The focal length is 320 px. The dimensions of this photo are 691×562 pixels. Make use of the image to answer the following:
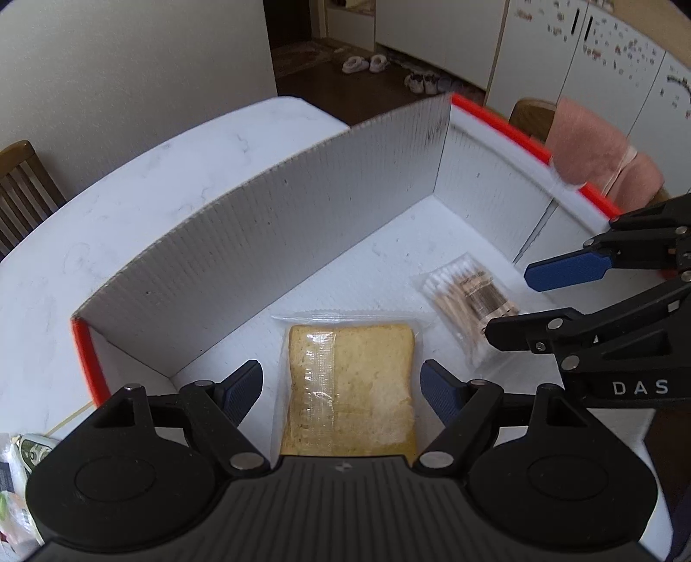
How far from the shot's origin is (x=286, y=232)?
19.4cm

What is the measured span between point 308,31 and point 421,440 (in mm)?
3181

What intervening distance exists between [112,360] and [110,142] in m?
1.046

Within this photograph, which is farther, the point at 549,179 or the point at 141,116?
the point at 141,116

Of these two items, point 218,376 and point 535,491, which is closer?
point 535,491

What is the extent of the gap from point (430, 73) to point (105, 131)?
1944 millimetres

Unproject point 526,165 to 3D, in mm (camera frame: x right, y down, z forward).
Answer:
(124, -82, 181)

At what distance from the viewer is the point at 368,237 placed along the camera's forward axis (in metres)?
0.262

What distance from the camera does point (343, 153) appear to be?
179 mm

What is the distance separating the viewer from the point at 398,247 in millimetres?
257

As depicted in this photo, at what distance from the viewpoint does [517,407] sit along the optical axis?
0.084 metres

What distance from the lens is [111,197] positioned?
0.311 m

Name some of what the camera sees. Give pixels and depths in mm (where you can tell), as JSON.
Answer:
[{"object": "pink towel", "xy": [600, 151], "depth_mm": 325}, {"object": "clear bag", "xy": [352, 379]}, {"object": "white marble-look table", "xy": [129, 207], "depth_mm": 299}]

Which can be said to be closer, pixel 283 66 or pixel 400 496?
pixel 400 496

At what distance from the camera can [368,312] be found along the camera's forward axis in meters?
0.224

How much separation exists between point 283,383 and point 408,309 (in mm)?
102

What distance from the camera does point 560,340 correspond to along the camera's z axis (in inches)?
4.15

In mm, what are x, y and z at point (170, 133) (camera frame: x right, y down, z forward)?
(-597, -538, 920)
